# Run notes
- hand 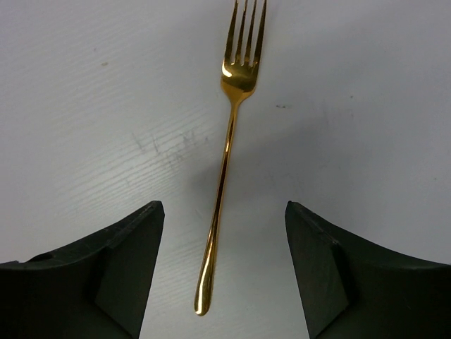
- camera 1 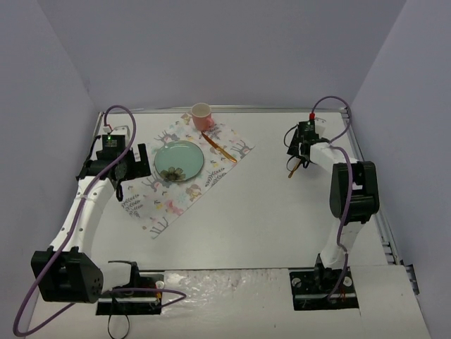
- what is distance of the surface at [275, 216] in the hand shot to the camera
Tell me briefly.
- Approximately 7.6 inches.
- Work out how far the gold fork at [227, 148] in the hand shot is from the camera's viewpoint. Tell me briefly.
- It's roughly 7.4 inches from the lens.
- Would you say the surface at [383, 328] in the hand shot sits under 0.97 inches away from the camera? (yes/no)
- No
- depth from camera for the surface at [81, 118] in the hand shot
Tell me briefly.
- 7.4 inches from the camera.
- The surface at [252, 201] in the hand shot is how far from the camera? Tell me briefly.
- Estimated at 7.6 inches.
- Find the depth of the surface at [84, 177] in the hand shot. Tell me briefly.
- Maybe 7.5 inches.
